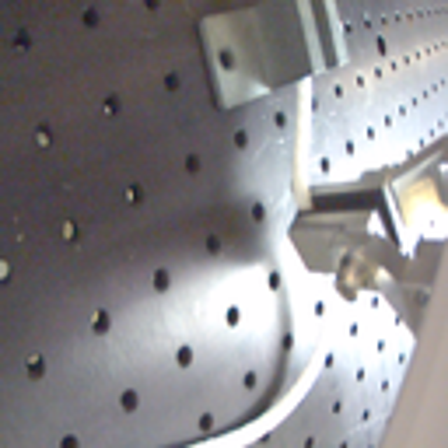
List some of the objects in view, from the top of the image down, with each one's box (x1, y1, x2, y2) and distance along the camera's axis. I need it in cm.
1. metal bracket: [200, 0, 346, 108], 14.8 cm
2. metal pegboard: [0, 0, 448, 448], 12.6 cm
3. white cable: [189, 329, 326, 448], 14.5 cm

